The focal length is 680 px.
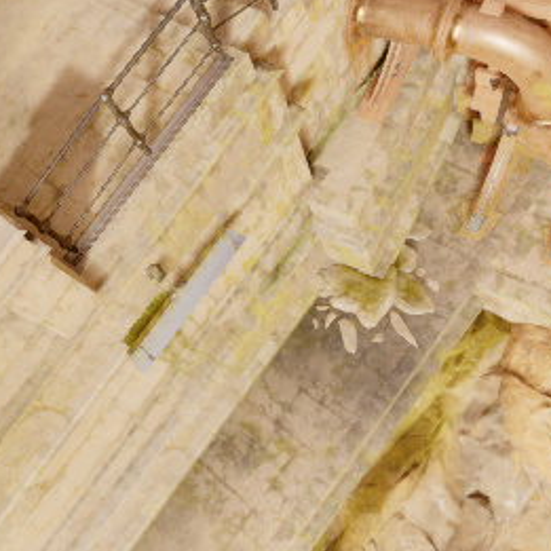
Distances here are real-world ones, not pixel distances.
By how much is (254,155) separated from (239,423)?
14.0 feet

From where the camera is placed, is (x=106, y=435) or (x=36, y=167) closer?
(x=36, y=167)

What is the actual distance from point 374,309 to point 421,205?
1639 millimetres

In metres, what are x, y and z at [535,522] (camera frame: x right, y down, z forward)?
(3.47, 3.42, 10.55)

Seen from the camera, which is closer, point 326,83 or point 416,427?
point 326,83

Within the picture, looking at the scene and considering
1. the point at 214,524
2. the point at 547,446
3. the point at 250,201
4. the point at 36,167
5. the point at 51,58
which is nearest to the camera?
the point at 36,167

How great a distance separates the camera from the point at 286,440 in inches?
371

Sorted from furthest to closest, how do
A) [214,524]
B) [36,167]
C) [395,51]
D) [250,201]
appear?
[214,524] → [395,51] → [250,201] → [36,167]

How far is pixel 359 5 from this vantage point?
7.42 meters

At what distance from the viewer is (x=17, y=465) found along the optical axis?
6284mm

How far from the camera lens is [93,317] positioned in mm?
5914

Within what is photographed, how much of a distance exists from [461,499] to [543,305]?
2.97 metres

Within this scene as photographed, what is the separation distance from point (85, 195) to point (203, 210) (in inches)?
48.8

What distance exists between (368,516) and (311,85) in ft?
19.8

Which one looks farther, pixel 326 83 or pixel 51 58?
pixel 326 83

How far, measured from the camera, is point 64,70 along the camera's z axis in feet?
21.0

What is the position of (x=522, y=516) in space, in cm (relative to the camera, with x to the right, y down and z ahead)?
(331, 335, 1055)

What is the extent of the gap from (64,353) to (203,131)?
2.37 meters

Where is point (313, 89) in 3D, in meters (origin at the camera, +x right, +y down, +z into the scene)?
(0.37, -2.13, 7.85)

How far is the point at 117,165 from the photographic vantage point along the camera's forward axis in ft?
19.4

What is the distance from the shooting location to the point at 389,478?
1016 centimetres

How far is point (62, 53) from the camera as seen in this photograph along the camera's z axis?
6.47m

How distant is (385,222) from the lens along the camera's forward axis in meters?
8.83
